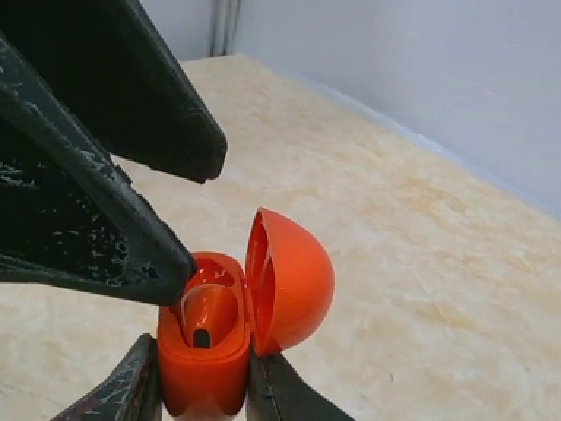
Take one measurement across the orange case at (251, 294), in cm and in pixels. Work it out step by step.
Actual size ≈ 4.8 cm
Endpoints: (163, 390), (309, 233)
Apparent size = √((309 − 163)² + (390 − 233)²) = 214 px
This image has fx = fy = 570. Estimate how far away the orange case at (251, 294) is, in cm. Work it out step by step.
Distance = focal length × actual size ÷ apparent size = 570 × 4.8 ÷ 214 = 12.8 cm
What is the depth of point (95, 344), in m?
0.392
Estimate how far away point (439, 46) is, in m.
0.676
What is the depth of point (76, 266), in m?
0.110
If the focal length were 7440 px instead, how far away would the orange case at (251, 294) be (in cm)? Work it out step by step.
Distance = focal length × actual size ÷ apparent size = 7440 × 4.8 ÷ 214 = 166.9 cm
